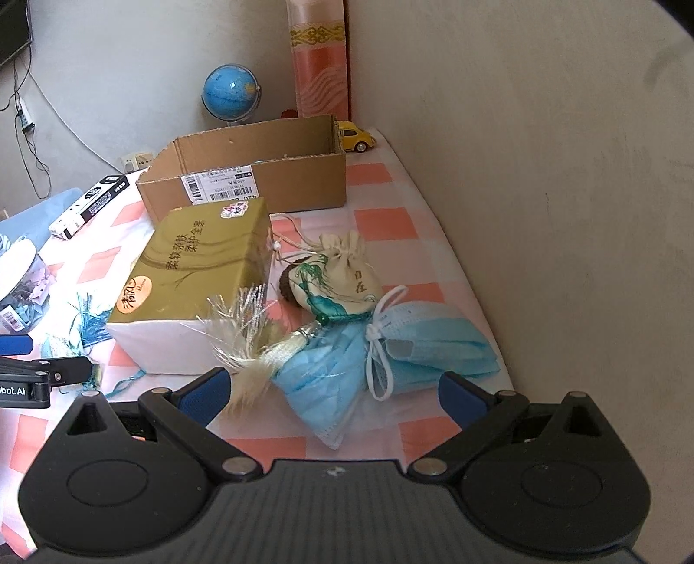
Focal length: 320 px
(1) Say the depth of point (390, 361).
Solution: 173 mm from the camera.
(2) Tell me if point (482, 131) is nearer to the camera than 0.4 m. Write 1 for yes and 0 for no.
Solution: 1
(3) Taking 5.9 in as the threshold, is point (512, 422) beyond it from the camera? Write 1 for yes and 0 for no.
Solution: 0
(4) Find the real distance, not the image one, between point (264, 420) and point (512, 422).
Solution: Looks like 152 mm.
